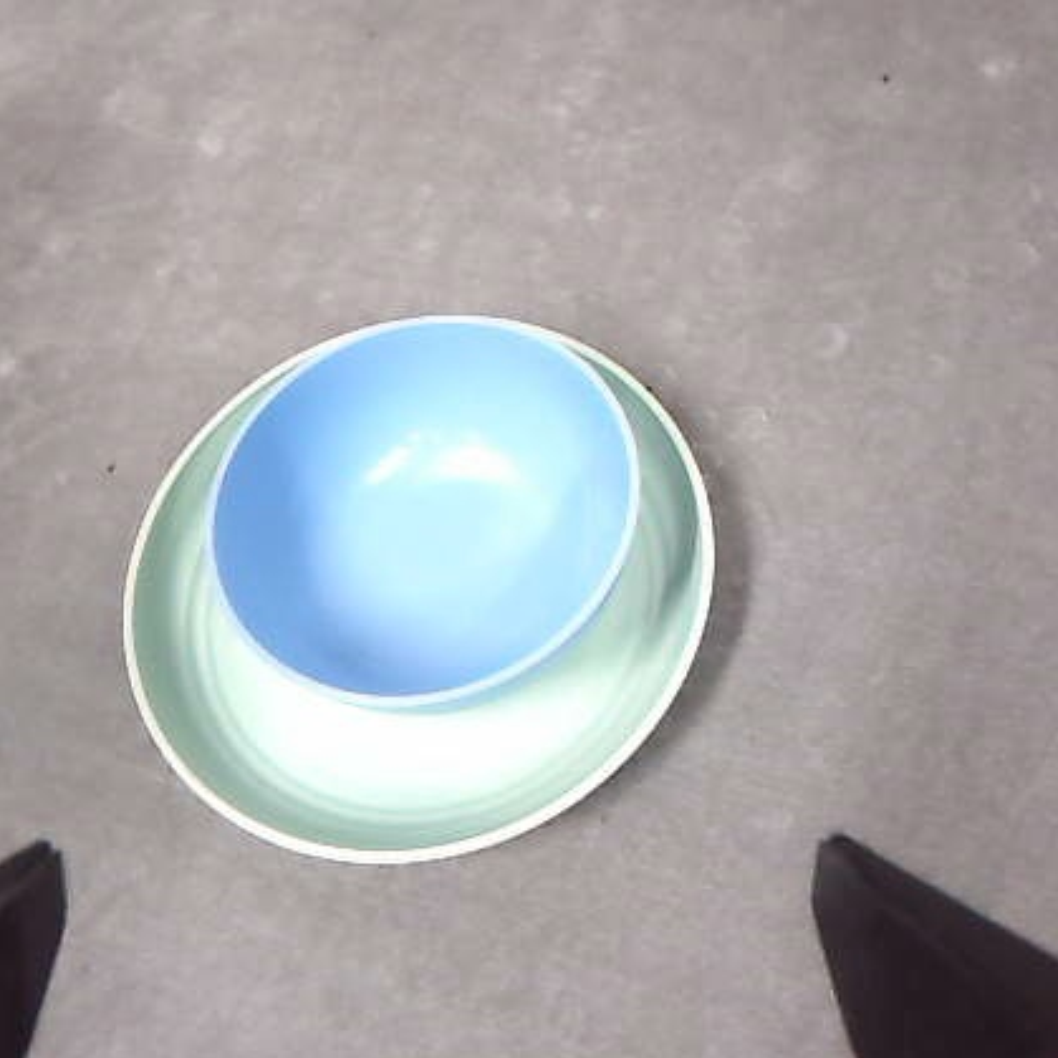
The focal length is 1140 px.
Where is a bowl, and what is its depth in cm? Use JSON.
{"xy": [427, 511], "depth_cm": 41.1}
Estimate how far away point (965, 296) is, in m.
0.404
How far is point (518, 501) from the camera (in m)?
0.404
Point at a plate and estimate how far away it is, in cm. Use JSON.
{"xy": [433, 743], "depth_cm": 37.1}
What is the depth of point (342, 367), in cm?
39.1
